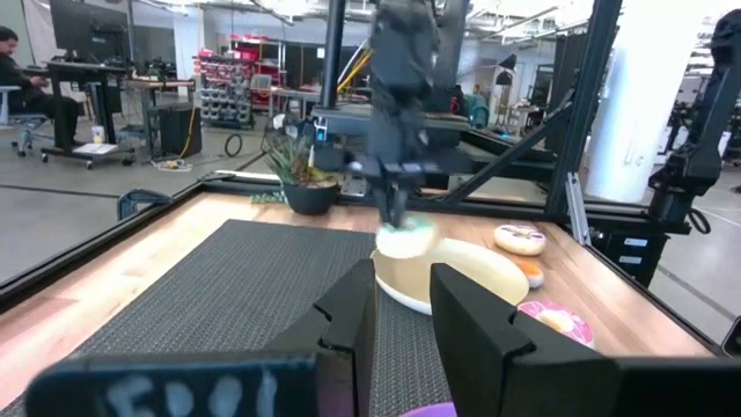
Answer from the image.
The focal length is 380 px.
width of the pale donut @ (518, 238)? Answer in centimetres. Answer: 7.3
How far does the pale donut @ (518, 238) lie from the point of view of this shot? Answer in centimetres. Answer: 56.3
